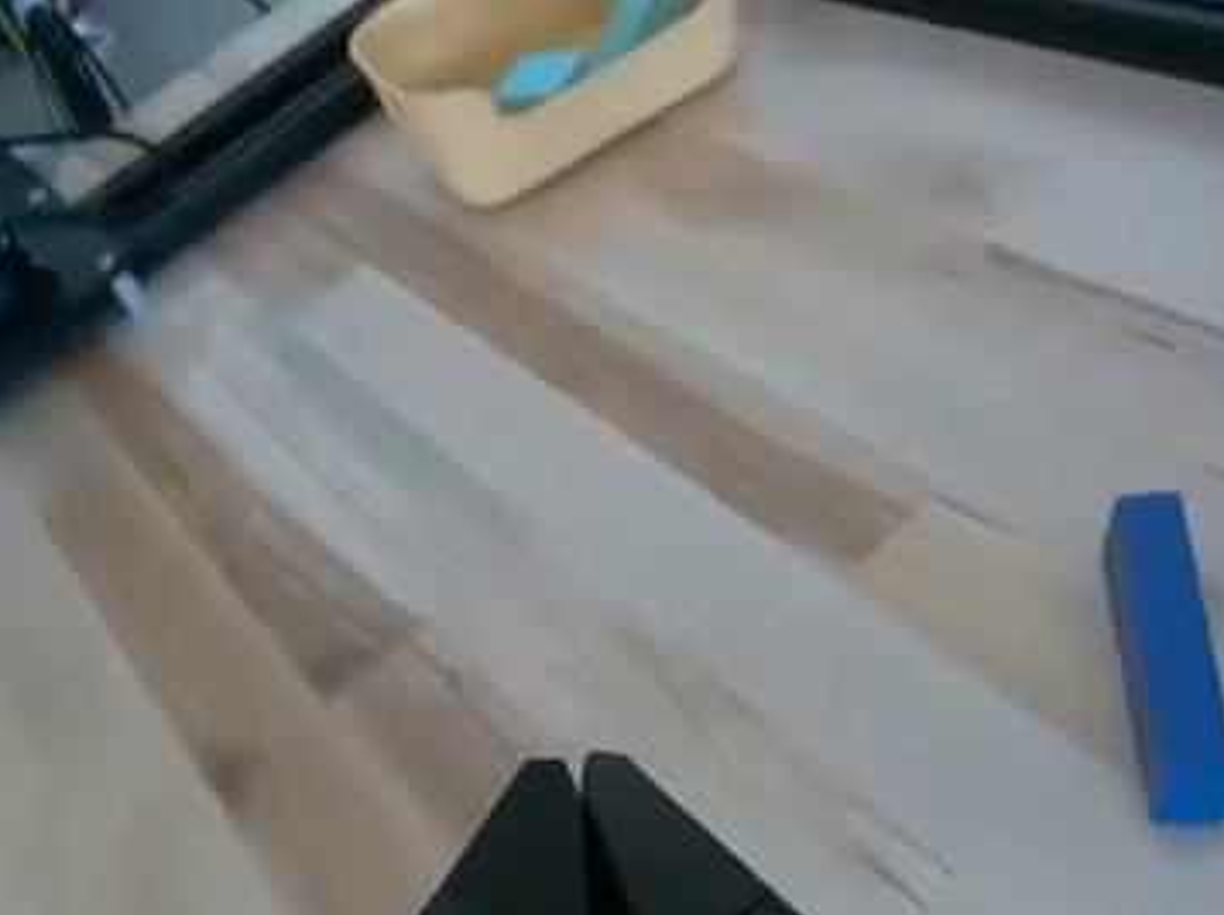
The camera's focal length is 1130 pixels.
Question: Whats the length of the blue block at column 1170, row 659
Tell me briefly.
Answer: Tip to tip, the blue block at column 1170, row 659 measures about 80 mm.

